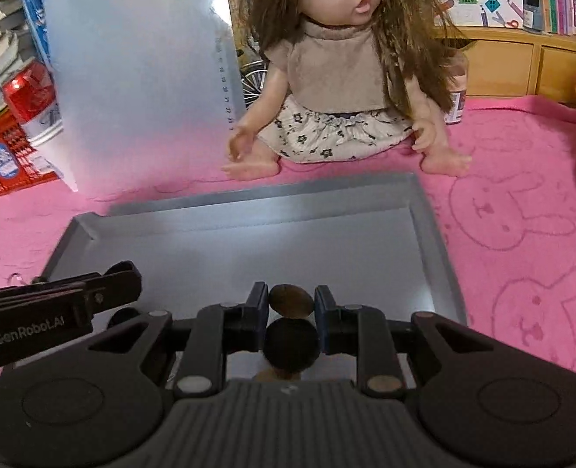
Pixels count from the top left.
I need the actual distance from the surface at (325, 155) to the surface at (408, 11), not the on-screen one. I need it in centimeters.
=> About 14.5cm
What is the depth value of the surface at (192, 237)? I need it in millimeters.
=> About 247mm
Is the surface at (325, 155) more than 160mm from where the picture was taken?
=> Yes
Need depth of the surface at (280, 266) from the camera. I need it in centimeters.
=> About 21.4cm
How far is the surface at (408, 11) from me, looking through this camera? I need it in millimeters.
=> About 202mm
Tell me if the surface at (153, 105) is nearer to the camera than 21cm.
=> No
